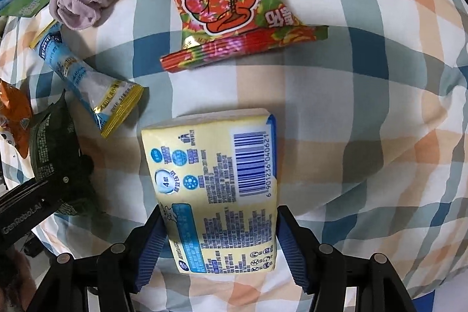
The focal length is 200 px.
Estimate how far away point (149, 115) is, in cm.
13.2
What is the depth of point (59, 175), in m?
0.124
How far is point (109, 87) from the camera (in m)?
0.119
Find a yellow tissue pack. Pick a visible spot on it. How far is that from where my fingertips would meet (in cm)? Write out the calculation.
Where the fingertips would meet: at (221, 212), depth: about 12.9 cm
Yellow tissue pack: at (216, 183), depth: about 8.8 cm
Forward = object depth - fingertip depth = 8.8 - 12.9 = -4.1 cm
Right of the fingertips: about -0.3 cm
Down from the fingertips: about -2.5 cm
Straight-line distance = sqrt(forward^2 + right^2 + down^2) = sqrt((-4.1)^2 + (-0.3)^2 + (-2.5)^2) = 4.8 cm
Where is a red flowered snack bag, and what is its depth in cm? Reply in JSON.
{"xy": [232, 2], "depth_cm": 8.9}
